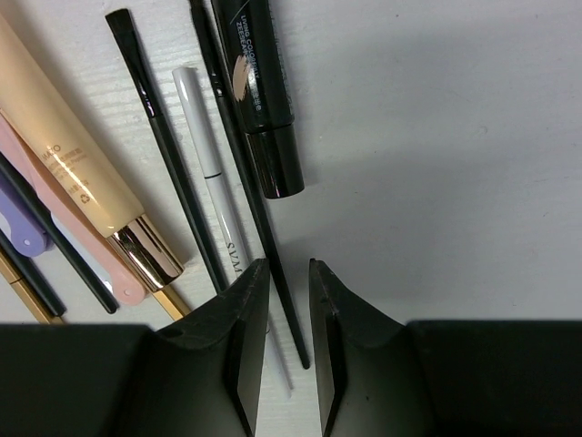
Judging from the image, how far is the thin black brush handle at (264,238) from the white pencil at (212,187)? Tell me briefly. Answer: Just about 2.9 centimeters.
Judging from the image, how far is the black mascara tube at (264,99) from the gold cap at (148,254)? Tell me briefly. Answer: Just about 7.5 centimeters.
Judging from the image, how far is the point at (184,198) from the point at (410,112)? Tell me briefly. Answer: Just about 9.1 centimeters.
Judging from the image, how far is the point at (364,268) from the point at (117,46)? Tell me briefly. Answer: Just about 12.6 centimeters.
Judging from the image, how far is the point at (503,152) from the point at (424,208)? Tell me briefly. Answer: Just about 3.4 centimeters.
